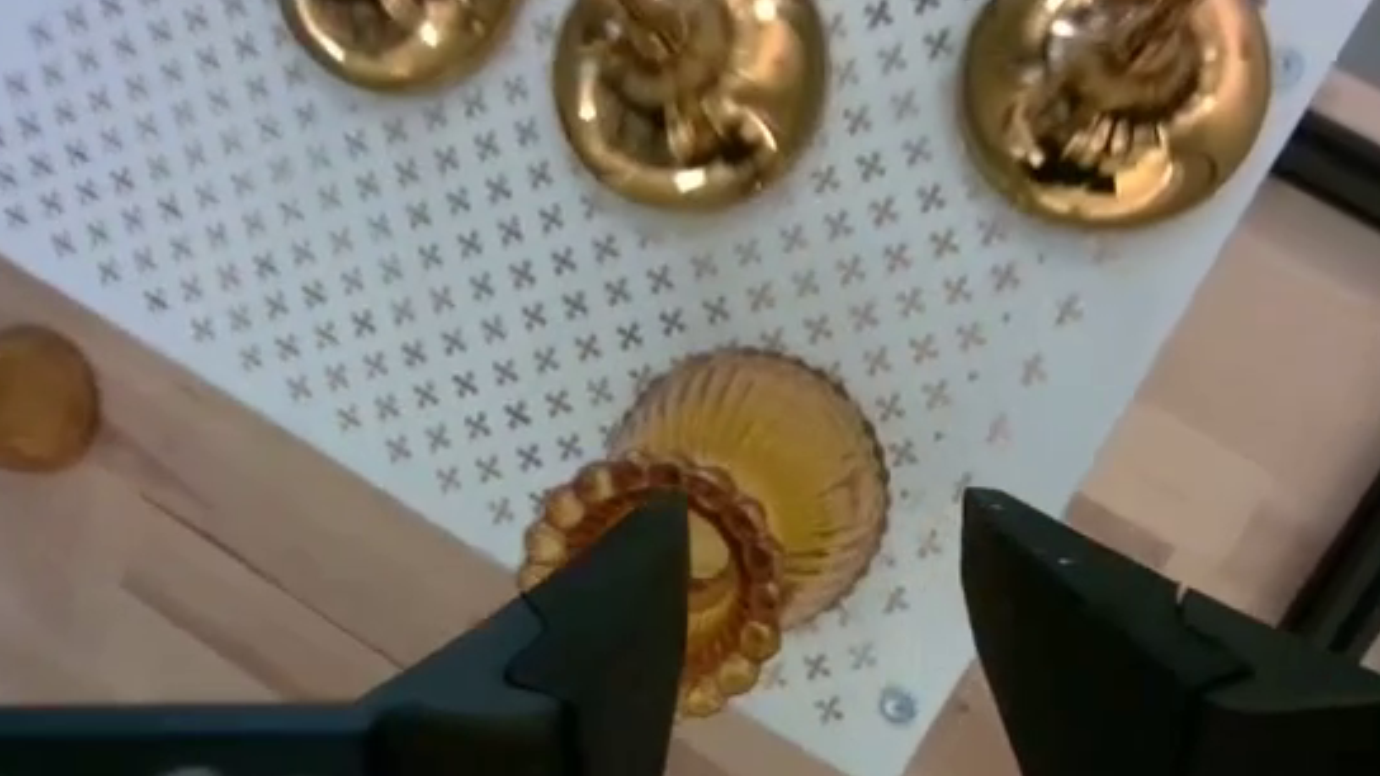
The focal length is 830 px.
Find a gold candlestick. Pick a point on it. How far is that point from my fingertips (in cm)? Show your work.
Where the fingertips would meet: at (846, 534), depth ≈ 10.9 cm
Gold candlestick: at (693, 36), depth ≈ 18.2 cm
Ahead = object depth − fingertip depth = 18.2 − 10.9 = 7.3 cm
Right of the fingertips ≈ -2.6 cm
Down from the fingertips ≈ -9.7 cm
Straight-line distance = √(ahead² + right² + down²) = √(7.3² + (-2.6)² + (-9.7)²) = 12.4 cm
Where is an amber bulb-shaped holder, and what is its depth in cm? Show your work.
Position in the image: (26, 394)
Edge pixels: (27, 328), (27, 470)
Apparent size = 470 − 328 = 142 px
True size ≈ 6.5 cm
Depth = focal length × true size ÷ apparent size = 830 × 6.5 ÷ 142 = 38.0 cm
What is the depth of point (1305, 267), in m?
0.311
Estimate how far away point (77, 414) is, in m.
0.379
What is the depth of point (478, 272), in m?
0.212
